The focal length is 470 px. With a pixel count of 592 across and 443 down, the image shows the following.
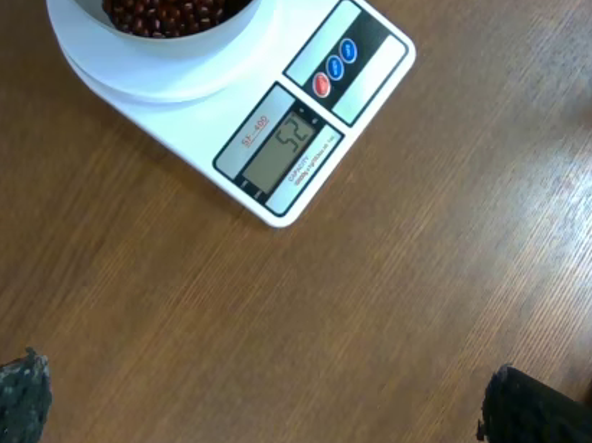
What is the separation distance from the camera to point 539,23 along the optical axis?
0.334 m

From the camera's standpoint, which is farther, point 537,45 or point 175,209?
point 537,45

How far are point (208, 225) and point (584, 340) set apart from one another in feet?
0.839

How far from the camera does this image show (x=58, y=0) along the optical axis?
0.843 ft

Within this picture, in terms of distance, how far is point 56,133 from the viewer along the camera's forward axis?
0.998 ft

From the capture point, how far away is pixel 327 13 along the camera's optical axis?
0.990 ft

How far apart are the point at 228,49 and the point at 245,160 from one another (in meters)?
0.066

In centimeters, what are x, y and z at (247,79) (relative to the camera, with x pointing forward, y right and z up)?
(29.2, -3.1, 8.9)

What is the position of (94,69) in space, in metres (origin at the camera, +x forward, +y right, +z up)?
(0.259, -0.114, 0.086)

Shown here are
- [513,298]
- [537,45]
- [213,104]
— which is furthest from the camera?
[537,45]

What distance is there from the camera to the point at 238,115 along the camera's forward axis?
0.290 meters

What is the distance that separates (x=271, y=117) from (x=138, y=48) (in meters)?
0.088

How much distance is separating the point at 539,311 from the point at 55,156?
0.334m

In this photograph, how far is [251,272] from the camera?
301 millimetres

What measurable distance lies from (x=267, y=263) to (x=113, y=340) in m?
0.109

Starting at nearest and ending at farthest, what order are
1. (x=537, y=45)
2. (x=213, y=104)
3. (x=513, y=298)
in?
(x=213, y=104) < (x=513, y=298) < (x=537, y=45)

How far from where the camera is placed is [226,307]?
297 mm

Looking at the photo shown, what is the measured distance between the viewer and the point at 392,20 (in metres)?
0.327

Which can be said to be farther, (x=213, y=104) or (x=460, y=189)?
(x=460, y=189)

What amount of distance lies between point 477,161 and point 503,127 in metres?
0.031

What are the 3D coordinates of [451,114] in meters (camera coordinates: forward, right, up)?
(0.322, 0.105, 0.073)

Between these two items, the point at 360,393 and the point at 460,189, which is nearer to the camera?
the point at 360,393

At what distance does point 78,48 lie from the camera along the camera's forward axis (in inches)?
10.14
